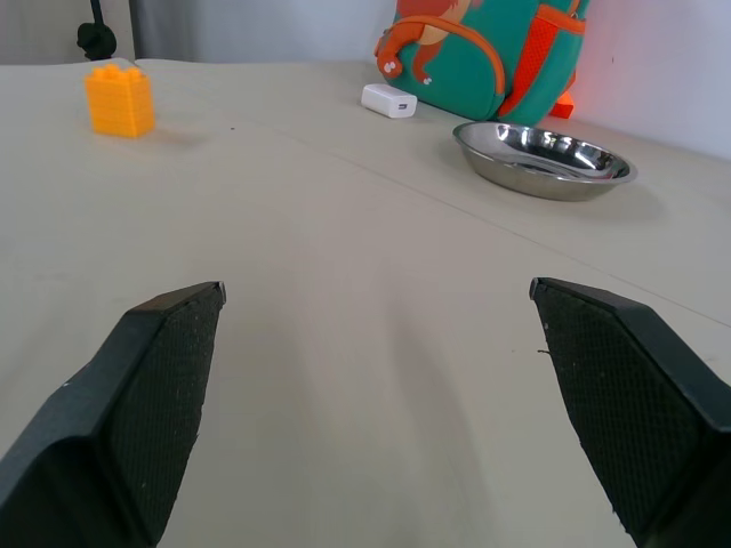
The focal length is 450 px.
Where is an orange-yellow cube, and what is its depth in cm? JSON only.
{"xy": [120, 102], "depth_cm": 31.5}
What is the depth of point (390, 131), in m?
0.439
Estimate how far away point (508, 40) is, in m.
0.494
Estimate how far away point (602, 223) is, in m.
0.314
